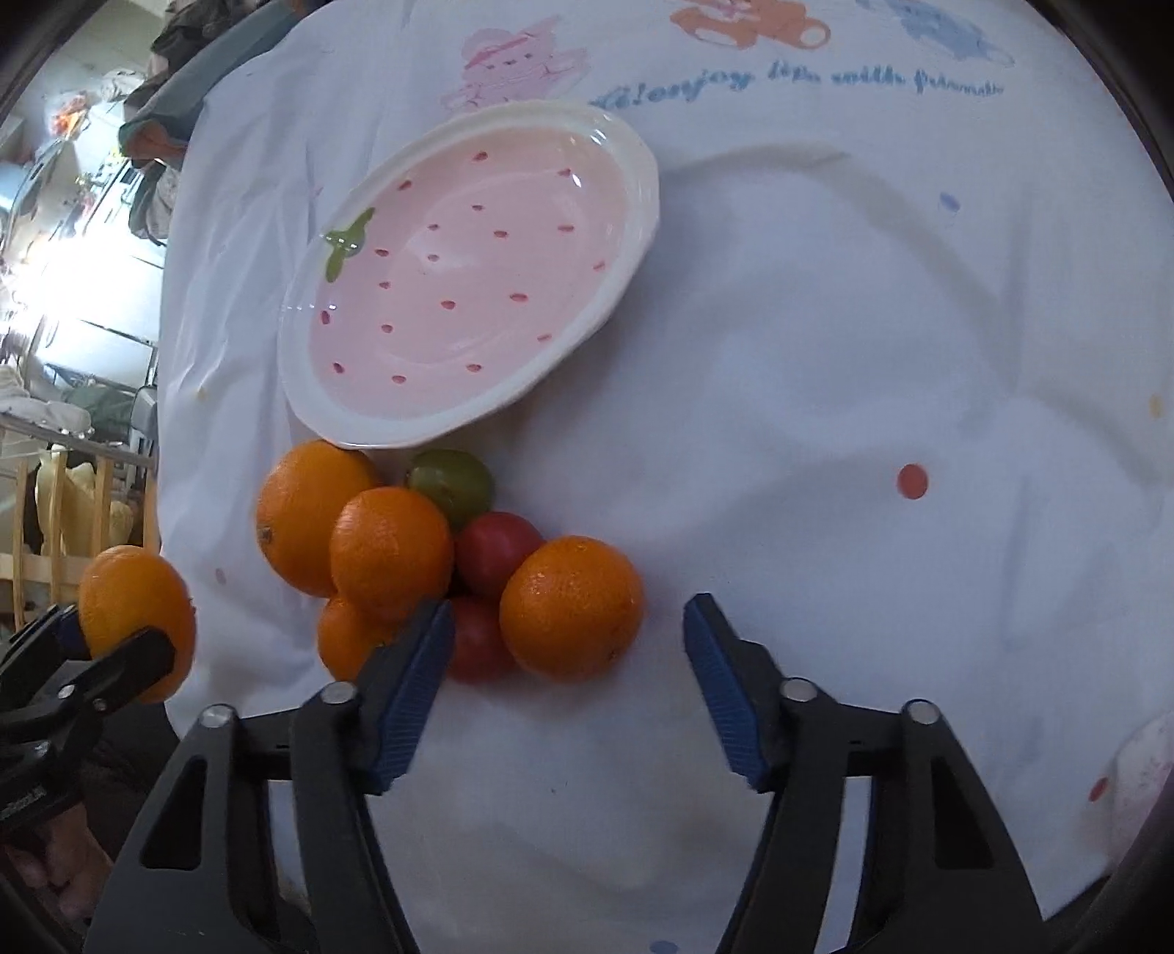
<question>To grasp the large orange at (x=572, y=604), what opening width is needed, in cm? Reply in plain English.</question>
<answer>About 4.3 cm, judging by the image.</answer>
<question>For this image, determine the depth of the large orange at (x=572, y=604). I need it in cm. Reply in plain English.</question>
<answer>Estimated at 11.4 cm.</answer>
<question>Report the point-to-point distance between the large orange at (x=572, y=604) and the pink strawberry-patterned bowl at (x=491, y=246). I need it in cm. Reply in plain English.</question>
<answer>They're about 16.9 cm apart.</answer>
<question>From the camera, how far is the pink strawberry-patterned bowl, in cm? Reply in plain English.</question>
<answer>Depth: 19.2 cm.</answer>
